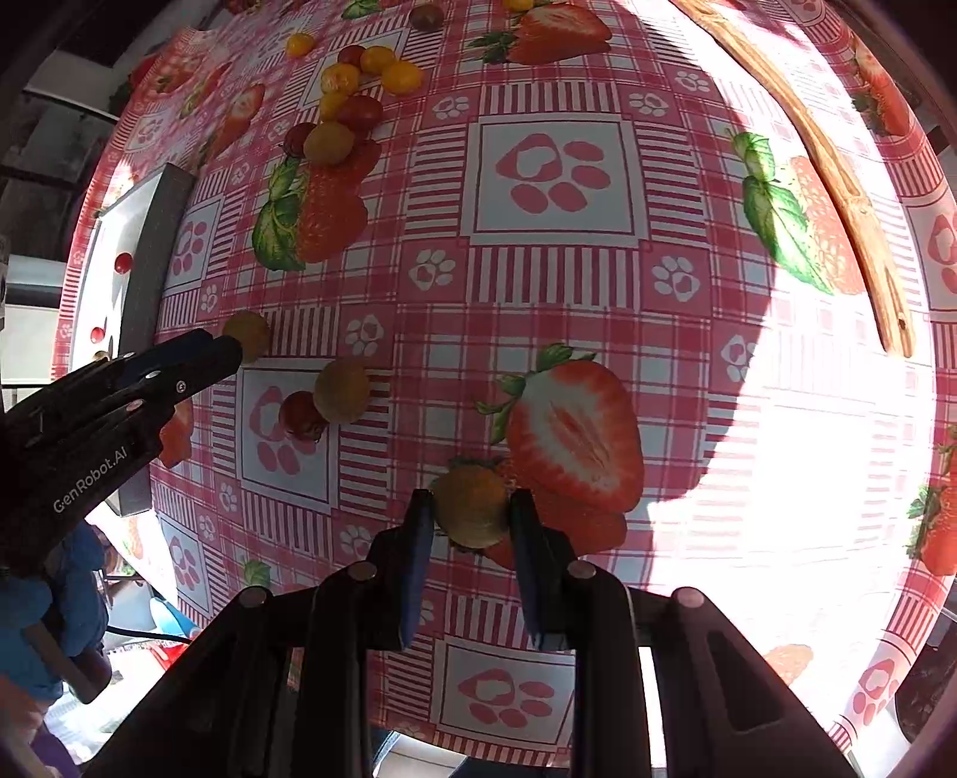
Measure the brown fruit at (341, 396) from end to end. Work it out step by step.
Actual span ≈ 2.6 cm
Endpoints: (341, 358), (341, 423)
Apparent span = 423 − 358 = 65 px
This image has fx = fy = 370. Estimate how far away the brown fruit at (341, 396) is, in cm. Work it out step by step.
Distance = focal length × actual span / apparent span = 370 × 2.6 / 65 = 14.8 cm
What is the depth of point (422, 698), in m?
0.15
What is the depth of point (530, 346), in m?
0.14
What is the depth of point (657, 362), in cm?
12.3
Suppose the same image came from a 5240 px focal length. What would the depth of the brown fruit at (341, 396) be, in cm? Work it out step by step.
Distance = focal length × actual span / apparent span = 5240 × 2.6 / 65 = 209.6 cm
